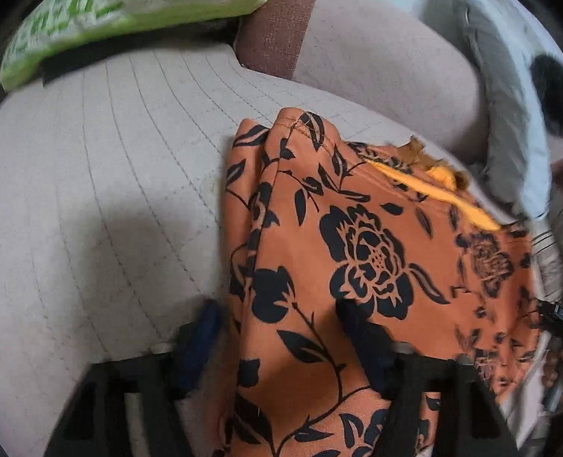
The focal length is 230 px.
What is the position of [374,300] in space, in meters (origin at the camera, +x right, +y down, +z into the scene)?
(0.055, 0.041, 0.122)

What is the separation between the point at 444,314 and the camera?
132 millimetres

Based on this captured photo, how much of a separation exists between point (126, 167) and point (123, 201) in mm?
30

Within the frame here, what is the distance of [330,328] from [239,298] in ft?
0.15

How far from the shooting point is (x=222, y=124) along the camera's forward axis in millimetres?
180

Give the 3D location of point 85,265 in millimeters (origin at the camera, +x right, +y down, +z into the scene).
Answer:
(-118, 20, 98)

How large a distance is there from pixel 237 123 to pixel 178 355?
0.605 ft

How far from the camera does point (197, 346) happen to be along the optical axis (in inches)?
2.81

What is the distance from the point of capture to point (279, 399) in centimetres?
7.7

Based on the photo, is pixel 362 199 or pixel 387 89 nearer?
pixel 362 199

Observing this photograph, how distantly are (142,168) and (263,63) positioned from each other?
0.29m

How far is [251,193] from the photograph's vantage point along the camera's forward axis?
129 mm

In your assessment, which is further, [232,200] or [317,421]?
[232,200]

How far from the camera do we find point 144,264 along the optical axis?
0.11m

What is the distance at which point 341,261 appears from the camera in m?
0.12

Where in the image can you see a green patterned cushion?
(106, 21)

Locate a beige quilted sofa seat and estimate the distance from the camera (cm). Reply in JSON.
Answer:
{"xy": [106, 181], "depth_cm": 12.5}

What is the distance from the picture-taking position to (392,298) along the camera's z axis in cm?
12.7

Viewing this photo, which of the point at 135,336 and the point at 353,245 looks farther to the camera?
the point at 353,245
